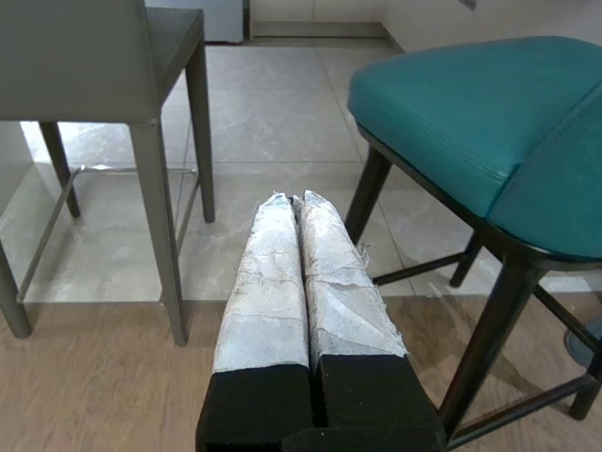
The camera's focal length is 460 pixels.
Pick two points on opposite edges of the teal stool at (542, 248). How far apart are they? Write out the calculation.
Real span ≈ 60.9 cm
Endpoints: (512, 40), (564, 397)
Span in the image = √((564 - 512)² + (397 - 40)²) = 361 px
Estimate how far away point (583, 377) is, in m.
0.821
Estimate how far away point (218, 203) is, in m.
1.410
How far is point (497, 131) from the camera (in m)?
0.485
